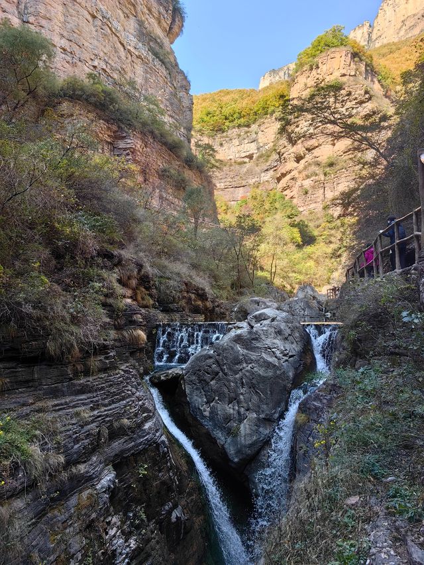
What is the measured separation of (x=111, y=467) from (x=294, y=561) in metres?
2.57

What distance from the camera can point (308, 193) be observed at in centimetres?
3133

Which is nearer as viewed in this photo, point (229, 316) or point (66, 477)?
point (66, 477)

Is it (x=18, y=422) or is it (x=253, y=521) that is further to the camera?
(x=253, y=521)

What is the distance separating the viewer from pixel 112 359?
16.9 feet

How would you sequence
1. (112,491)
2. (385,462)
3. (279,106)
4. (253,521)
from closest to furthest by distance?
(385,462) < (112,491) < (253,521) < (279,106)

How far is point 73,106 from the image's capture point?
14047 mm

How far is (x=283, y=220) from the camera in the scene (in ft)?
96.6

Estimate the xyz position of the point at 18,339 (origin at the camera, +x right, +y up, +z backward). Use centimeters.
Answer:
(-262, -77, -384)

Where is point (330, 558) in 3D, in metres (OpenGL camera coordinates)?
(1.00, -2.33, -2.38)

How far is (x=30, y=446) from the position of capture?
3119 mm

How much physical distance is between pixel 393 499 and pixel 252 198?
118 ft

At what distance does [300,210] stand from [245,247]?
14.0m

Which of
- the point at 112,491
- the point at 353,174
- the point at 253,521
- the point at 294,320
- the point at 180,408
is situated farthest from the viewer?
the point at 353,174

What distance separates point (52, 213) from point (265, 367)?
17.8 feet

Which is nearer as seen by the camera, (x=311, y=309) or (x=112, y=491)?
(x=112, y=491)

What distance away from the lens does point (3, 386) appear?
351 centimetres

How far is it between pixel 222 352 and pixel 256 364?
0.83m

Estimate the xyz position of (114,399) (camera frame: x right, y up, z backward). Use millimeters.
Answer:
(-1583, -1912, -4609)

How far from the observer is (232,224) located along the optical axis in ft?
70.1

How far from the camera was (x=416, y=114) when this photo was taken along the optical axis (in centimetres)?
959

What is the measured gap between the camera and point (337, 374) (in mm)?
5941

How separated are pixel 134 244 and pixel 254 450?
7.85 metres
